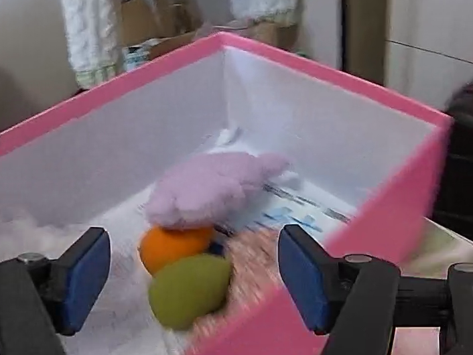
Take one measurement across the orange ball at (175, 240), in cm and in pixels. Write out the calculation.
Actual span ≈ 4.9 cm
Endpoints: (139, 257), (206, 227)
Span in the image = √((206 − 139)² + (257 − 227)²) = 73 px
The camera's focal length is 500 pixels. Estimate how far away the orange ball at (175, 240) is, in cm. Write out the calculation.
Distance = focal length × actual span / span in the image = 500 × 4.9 / 73 = 33.6 cm
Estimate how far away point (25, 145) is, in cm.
32.7
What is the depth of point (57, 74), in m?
1.634
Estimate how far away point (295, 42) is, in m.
1.314
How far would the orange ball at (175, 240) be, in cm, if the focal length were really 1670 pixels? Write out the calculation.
Distance = focal length × actual span / span in the image = 1670 × 4.9 / 73 = 112.1 cm
